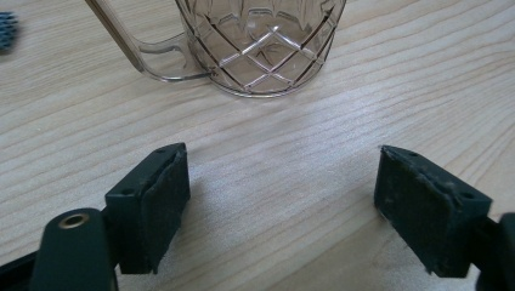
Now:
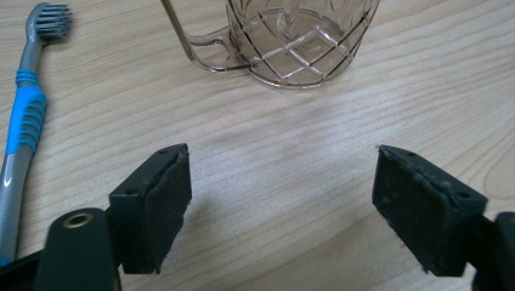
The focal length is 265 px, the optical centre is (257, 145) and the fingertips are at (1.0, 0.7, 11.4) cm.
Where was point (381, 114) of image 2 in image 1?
[356, 123]
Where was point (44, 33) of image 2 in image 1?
out of view
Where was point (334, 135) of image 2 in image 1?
[302, 149]
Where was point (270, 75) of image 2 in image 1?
[231, 84]
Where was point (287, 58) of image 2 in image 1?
[248, 65]
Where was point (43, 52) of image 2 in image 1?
out of view
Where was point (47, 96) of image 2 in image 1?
out of view
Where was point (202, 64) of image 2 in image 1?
[153, 75]
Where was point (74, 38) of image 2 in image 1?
[19, 48]
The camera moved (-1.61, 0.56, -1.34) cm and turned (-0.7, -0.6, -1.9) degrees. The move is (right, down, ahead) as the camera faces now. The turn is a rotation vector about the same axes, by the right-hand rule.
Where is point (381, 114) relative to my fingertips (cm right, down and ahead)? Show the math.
In image 1: (356, 123)
Lens distortion: small
With the camera's turn undone = (356, 123) rotated by (0.7, 0.6, 1.9) degrees = (360, 123)
Parallax in x = 360 - 381 = -21 px
Pixels from centre = 360 - 257 = 103 px
Depth = (focal length * move right - pixels from centre * move ahead) / parallax = (265 * (-1.61) - 103 * (-1.34)) / (-21) = (-426.65 - (-138.02)) / (-21) = -288.63 / (-21) = 13.7 cm
Right of the camera = (x - centre x) * depth / focal length = (381 - 257) * 13.7 / 265 = 6.4 cm
Down from the camera = (y - centre y) * depth / focal length = (114 - 145) * 13.7 / 265 = -1.6 cm
From the fingertips = (right, down, depth) - fingertips = (6.4, -1.6, 13.7) - (1.0, 0.7, 11.4) = (5.4, -2.3, 2.3) cm
Between the fingers? no
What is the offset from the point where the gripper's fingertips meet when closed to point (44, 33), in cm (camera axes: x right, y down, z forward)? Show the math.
In image 1: out of view, so can't triangulate
Depth: about 14.6 cm
Right of the camera: about -11.9 cm
Down from the camera: about -6.3 cm
From the fingertips = (right, down, depth) - fingertips = (-11.9, -6.3, 14.6) - (1.0, 0.7, 11.4) = (-12.9, -7.0, 3.2) cm
Between the fingers? no
